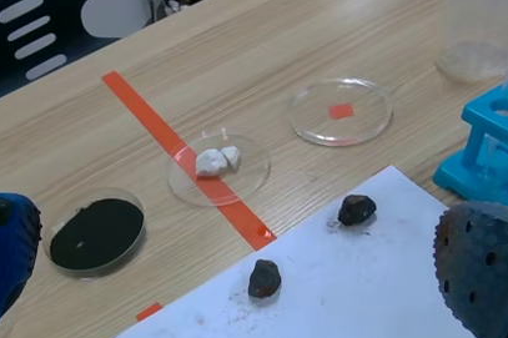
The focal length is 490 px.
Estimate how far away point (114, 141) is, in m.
0.505
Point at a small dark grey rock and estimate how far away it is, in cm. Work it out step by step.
Position in the image: (356, 211)
Endpoints: (340, 210), (375, 210)
Apparent size = 375 - 340 = 35 px
True size ≈ 2.7 cm
Distance from the camera = focal length * true size / apparent size = 490 * 2.7 / 35 = 37.8 cm
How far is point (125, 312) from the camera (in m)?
0.364
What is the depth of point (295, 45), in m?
0.549
